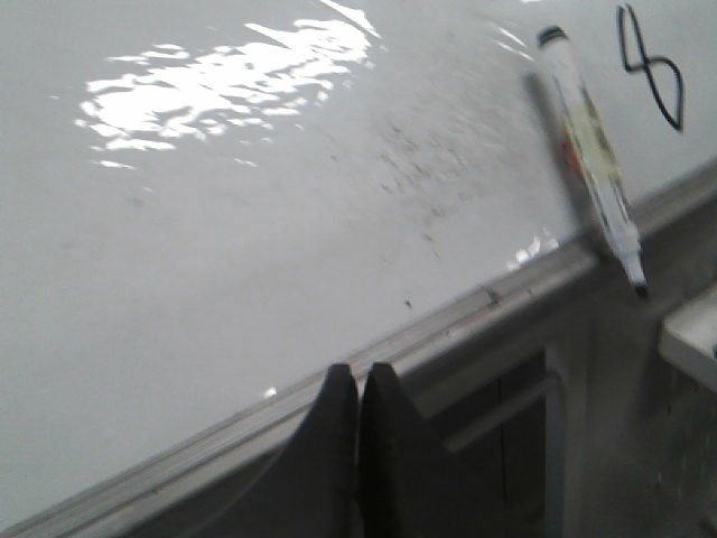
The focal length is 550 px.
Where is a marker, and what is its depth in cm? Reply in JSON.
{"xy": [588, 147], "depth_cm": 28.2}
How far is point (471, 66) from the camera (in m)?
0.301
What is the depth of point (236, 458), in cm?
20.5
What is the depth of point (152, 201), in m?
0.227
